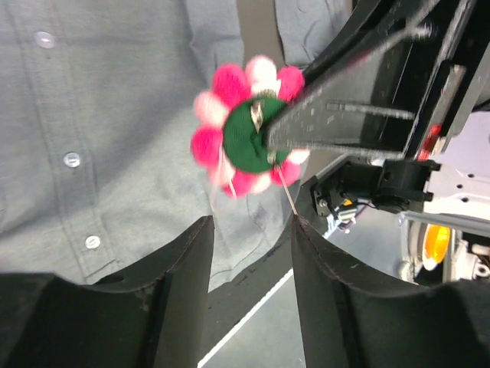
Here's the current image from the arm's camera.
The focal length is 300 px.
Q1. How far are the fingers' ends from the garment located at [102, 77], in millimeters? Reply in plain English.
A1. The gap from the gripper tips to the garment located at [102, 77] is around 193mm.

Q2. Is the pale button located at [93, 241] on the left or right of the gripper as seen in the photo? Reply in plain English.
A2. Measured against the claw, the pale button located at [93, 241] lies left.

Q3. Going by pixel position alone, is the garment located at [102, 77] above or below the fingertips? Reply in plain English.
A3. The garment located at [102, 77] appears above the fingertips in the photo.

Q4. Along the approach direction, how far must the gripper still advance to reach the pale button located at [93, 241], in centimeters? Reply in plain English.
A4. In the gripper's forward direction, the gap from the tips to the pale button located at [93, 241] measures 4.8cm.

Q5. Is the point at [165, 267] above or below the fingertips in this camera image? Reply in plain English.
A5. In the camera image, the point at [165, 267] is below the fingertips.

